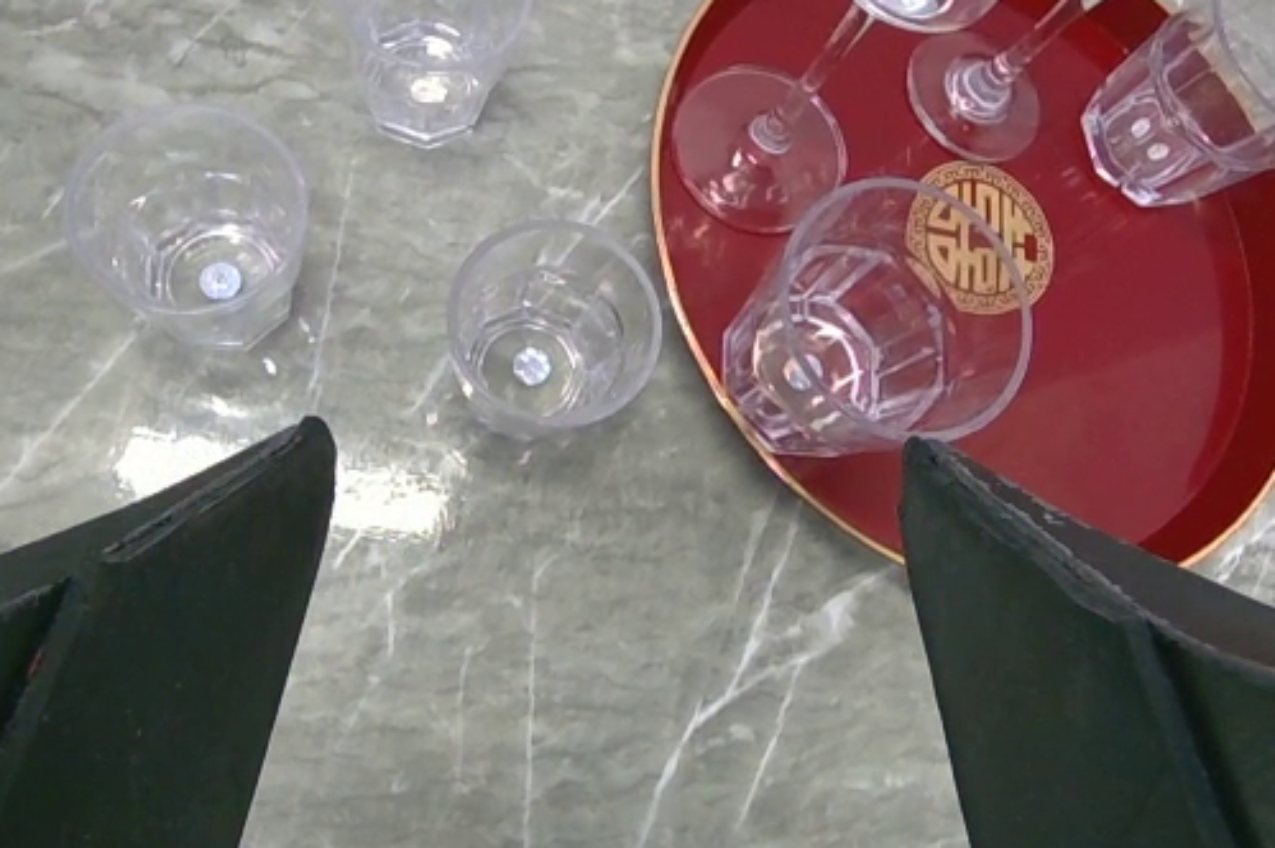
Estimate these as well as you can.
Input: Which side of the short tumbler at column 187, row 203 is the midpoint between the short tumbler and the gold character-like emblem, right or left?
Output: right
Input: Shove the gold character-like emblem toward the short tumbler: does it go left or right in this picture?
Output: left
